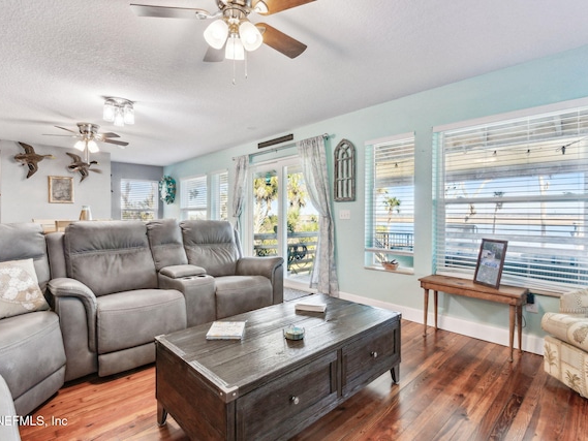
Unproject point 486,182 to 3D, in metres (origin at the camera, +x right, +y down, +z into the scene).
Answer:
(1.83, -0.37, 2.99)

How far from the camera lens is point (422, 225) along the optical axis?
11.0 ft

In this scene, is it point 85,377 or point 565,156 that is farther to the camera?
point 565,156

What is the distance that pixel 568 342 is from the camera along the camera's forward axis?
2010mm

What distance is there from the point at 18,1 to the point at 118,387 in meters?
2.53

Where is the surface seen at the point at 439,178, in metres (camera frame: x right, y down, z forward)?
(1.53, -0.45, 3.27)

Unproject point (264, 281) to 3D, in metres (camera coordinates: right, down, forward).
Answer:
(-0.31, 0.63, 3.12)

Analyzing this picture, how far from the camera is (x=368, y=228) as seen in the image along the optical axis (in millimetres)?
3856

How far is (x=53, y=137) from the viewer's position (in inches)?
199

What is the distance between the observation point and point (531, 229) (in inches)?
108

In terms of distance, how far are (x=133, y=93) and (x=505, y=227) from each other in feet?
13.1

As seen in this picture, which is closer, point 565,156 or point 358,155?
point 565,156

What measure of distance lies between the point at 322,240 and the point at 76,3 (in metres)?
3.35

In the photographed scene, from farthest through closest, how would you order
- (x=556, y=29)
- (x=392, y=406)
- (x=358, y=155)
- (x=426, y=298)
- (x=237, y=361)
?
(x=358, y=155)
(x=426, y=298)
(x=556, y=29)
(x=392, y=406)
(x=237, y=361)

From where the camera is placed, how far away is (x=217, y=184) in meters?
6.37

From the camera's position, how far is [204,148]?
5.97 m

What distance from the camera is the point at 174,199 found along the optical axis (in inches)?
297

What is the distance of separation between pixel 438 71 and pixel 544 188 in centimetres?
137

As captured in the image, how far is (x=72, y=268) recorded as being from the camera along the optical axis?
7.89ft

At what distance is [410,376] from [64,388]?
2.36 metres

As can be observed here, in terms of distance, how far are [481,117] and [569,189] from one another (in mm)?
953

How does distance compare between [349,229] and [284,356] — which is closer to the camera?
[284,356]

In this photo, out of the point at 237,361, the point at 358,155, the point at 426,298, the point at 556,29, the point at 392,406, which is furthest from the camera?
the point at 358,155
